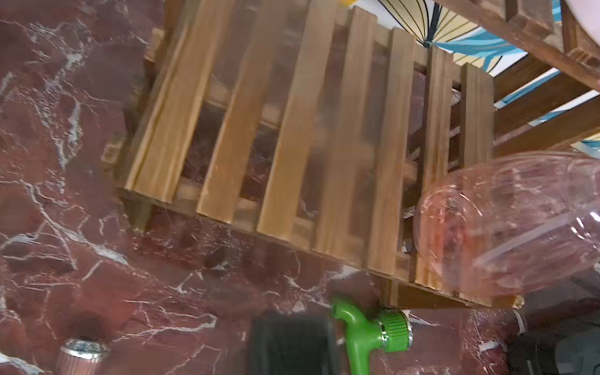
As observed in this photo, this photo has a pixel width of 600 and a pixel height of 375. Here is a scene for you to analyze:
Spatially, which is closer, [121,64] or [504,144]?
[504,144]

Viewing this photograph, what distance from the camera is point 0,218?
0.307 metres

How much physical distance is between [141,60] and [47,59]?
0.090 metres

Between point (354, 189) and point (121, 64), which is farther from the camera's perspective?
point (121, 64)

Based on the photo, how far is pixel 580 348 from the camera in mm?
418

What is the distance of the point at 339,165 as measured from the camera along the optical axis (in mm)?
273

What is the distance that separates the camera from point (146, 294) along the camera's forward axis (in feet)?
1.097

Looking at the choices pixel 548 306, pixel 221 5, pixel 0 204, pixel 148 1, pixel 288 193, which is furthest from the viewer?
pixel 548 306

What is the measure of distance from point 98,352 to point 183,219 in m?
0.133

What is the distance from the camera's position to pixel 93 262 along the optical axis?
0.325m

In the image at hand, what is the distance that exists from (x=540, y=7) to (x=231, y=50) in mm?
197

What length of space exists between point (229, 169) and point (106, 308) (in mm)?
190

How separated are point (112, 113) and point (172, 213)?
0.117 m

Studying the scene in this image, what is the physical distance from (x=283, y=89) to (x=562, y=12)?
18.0 cm

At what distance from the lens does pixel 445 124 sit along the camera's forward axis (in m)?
0.323

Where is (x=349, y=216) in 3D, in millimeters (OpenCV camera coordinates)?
(35, 20, 264)

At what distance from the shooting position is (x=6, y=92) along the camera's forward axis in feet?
1.099

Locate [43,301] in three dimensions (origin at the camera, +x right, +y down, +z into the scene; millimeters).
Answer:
(-224, 93, 302)

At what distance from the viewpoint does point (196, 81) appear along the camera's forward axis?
24.7cm

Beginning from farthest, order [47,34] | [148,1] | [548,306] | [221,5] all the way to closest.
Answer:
1. [548,306]
2. [148,1]
3. [47,34]
4. [221,5]

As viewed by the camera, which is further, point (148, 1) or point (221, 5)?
point (148, 1)

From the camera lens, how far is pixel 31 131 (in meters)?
0.335

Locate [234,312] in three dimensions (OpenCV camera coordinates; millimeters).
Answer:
(-67, 119, 361)
